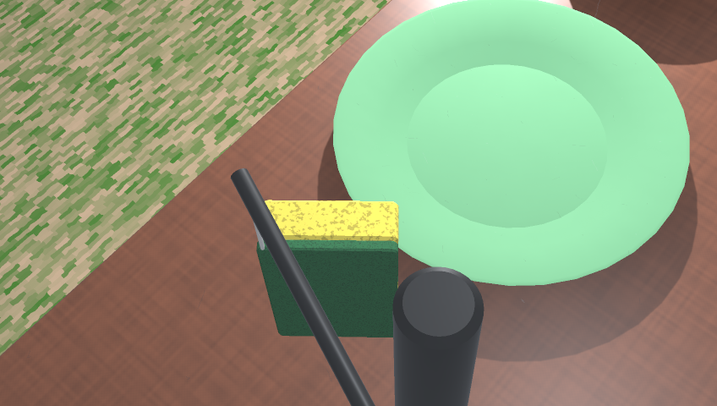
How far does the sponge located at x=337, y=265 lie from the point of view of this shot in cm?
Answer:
47.0cm
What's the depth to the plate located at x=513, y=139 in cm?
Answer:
69.7cm
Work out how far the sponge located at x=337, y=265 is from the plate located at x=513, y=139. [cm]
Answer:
27.1cm
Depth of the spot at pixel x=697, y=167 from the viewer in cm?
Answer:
68.3cm
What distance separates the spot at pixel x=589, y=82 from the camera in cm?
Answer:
71.8cm
